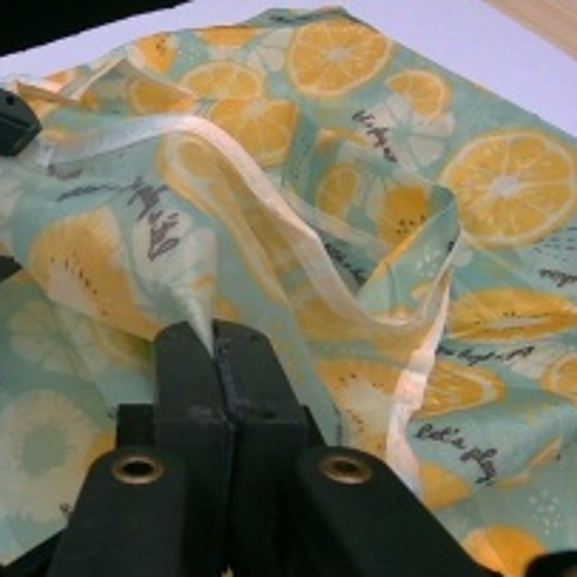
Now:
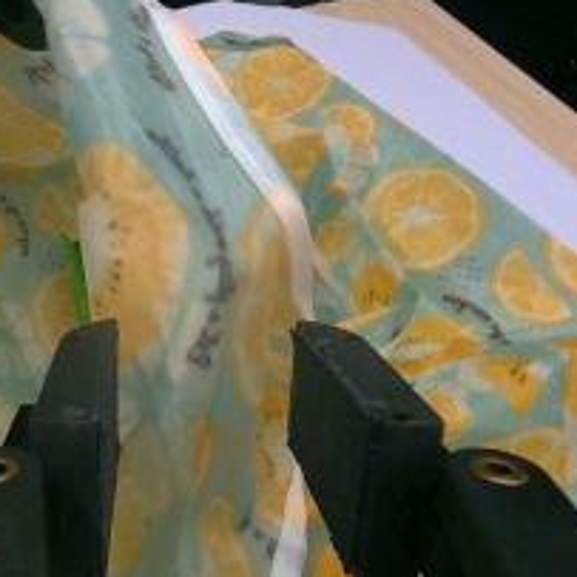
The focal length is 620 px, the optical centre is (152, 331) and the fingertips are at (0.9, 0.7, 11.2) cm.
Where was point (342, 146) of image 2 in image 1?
[410, 116]
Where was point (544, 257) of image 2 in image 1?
out of view
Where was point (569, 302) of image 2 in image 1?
out of view
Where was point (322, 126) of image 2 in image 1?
[387, 96]
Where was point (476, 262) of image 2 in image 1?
out of view
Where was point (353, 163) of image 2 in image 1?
[425, 134]
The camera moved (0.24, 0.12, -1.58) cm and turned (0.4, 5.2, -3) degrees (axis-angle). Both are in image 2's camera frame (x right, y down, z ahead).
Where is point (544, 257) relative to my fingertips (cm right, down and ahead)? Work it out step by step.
In image 1: out of view, so can't triangulate
Depth by eye ~ 24.1 cm
Right of the camera ~ 15.4 cm
Down from the camera ~ -2.9 cm
Offset = (right, down, depth) - fingertips = (15.4, -2.9, 24.1) - (0.9, 0.7, 11.2) = (14.5, -3.6, 12.9) cm
Between the fingers? no
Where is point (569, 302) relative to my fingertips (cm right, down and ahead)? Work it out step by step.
In image 1: out of view, so can't triangulate
Depth by eye ~ 23.0 cm
Right of the camera ~ 15.7 cm
Down from the camera ~ -1.1 cm
Offset = (right, down, depth) - fingertips = (15.7, -1.1, 23.0) - (0.9, 0.7, 11.2) = (14.8, -1.8, 11.8) cm
Between the fingers? no
